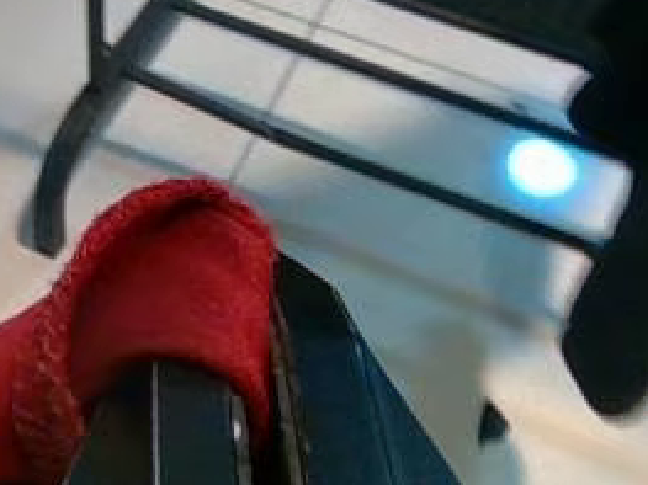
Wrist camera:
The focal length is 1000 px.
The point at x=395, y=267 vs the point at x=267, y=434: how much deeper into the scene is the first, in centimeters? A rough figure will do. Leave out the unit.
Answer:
95
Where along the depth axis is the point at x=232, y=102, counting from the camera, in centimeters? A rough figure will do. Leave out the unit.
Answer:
112
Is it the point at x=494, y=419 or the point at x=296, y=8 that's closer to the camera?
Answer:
point at x=494, y=419
